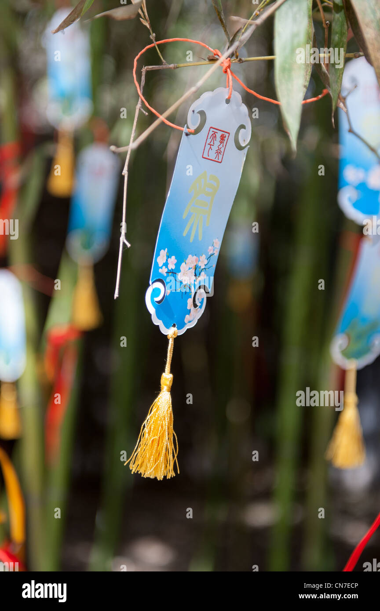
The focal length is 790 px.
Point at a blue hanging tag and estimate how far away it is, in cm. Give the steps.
Position in the image: (199, 210)
Endpoints: (167, 333), (226, 89)
Size in pixels = sqrt((226 - 167)^2 + (333 - 89)^2) = 251 px
Physical size: about 13.9 cm
Distance from the camera = focal length * physical size / size in pixels = 790 * 13.9 / 251 = 43.7 cm
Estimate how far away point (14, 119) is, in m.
0.66
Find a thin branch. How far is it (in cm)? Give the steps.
Position in the image: (125, 189)
Endpoints: (115, 297), (143, 68)
Size in pixels = sqrt((143 - 115)^2 + (297 - 68)^2) = 231 px
Physical size: about 12.1 cm
Distance from the camera = focal length * physical size / size in pixels = 790 * 12.1 / 231 = 41.4 cm
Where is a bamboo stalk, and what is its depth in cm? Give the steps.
Position in the image: (293, 373)
Endpoints: (278, 569), (315, 169)
Size in pixels = sqrt((315 - 278)^2 + (569 - 169)^2) = 402 px
Physical size: about 33.9 cm
Distance from the camera = focal length * physical size / size in pixels = 790 * 33.9 / 402 = 66.6 cm
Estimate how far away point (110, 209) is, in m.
0.67
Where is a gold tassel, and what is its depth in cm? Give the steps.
Position in the image: (158, 432)
Endpoints: (152, 477), (174, 328)
Size in pixels = sqrt((174 - 152)^2 + (477 - 328)^2) = 151 px
Physical size: about 8.6 cm
Distance from the camera = focal length * physical size / size in pixels = 790 * 8.6 / 151 = 45.0 cm
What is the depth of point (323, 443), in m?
0.67
